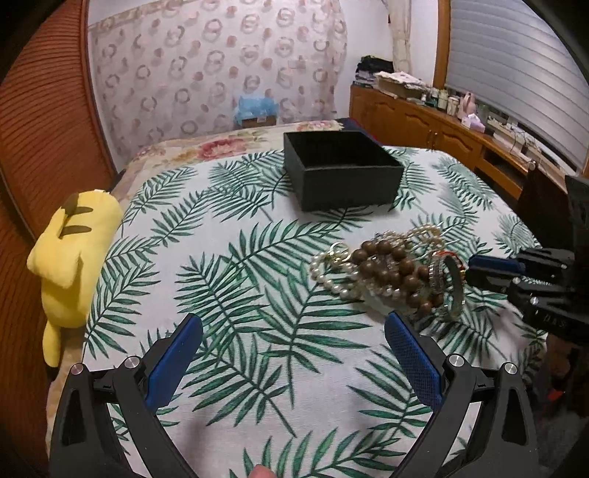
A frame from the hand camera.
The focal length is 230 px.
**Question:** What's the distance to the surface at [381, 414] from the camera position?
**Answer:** Approx. 119 mm.

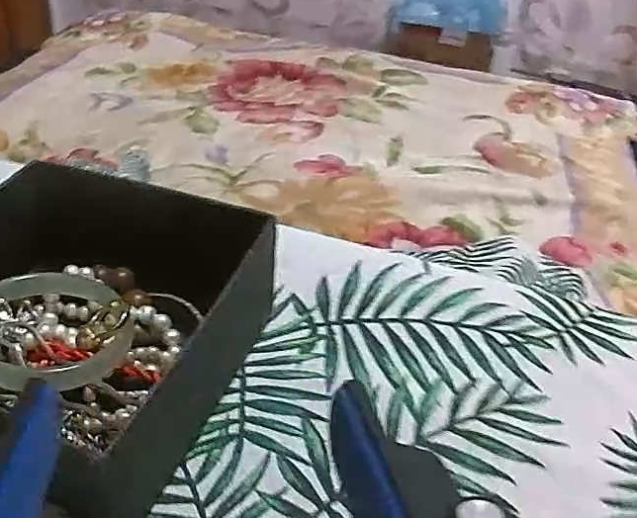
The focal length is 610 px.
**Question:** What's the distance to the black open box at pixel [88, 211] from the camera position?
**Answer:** Approx. 270 mm.

